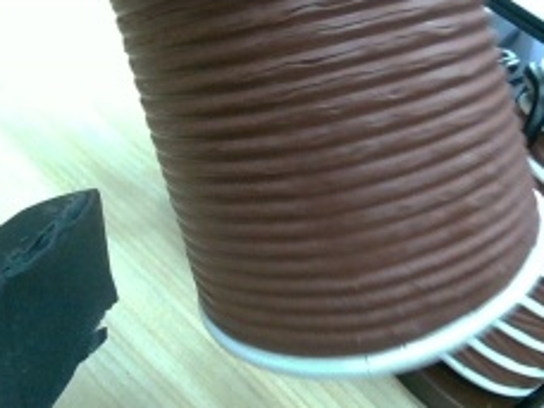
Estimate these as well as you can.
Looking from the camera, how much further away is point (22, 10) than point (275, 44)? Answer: 0.259 m
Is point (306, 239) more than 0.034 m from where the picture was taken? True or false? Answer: true
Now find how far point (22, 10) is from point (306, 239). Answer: 0.321 m
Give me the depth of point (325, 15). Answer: 0.066 m
